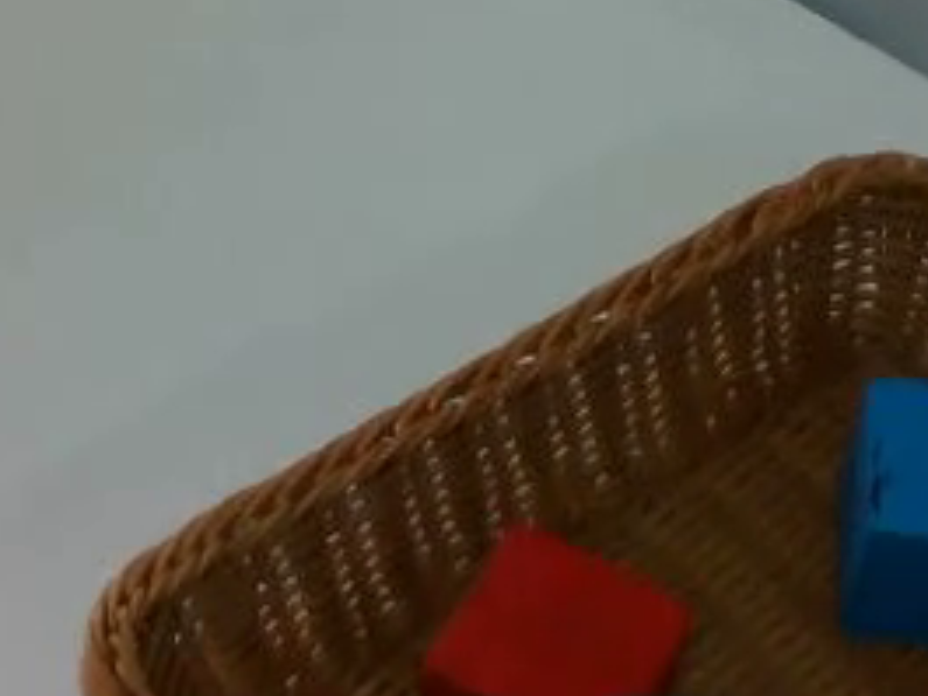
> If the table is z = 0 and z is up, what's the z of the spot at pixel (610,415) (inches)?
The spot at pixel (610,415) is 1.5 in above the table.
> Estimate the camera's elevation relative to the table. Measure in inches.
The camera is 19.6 in above the table.
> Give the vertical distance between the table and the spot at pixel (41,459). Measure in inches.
Measured up from the table, the spot at pixel (41,459) is at 0.0 in.
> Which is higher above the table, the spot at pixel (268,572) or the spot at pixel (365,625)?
Of the spot at pixel (268,572) and the spot at pixel (365,625), the spot at pixel (268,572) is higher.
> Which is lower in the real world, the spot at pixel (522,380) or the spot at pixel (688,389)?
Of the spot at pixel (522,380) and the spot at pixel (688,389), the spot at pixel (688,389) is lower.
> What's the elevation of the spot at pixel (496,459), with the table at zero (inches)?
Measured up from the table, the spot at pixel (496,459) is at 1.8 in.
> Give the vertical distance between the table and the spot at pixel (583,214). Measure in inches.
Relative to the table, the height of the spot at pixel (583,214) is 0.0 in.
